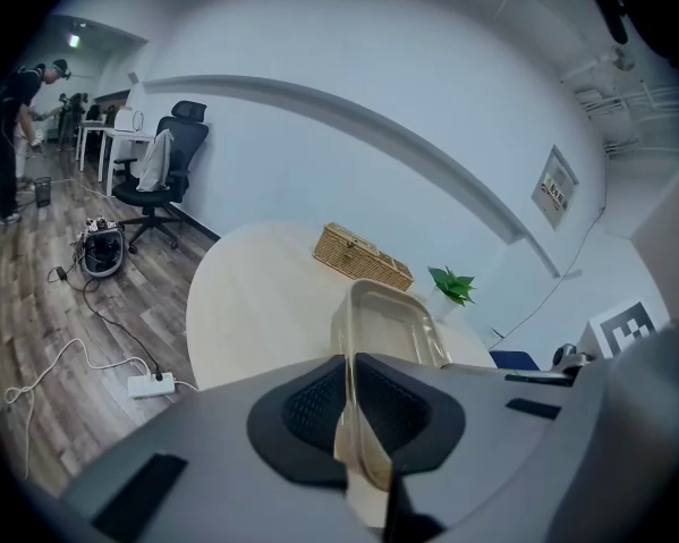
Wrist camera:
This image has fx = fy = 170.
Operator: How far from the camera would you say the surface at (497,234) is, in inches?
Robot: 40.7 in
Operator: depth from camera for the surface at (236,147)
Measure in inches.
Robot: 44.0 in
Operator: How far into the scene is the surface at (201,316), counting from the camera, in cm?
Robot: 18.9 cm
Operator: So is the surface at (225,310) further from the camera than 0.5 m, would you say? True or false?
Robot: False
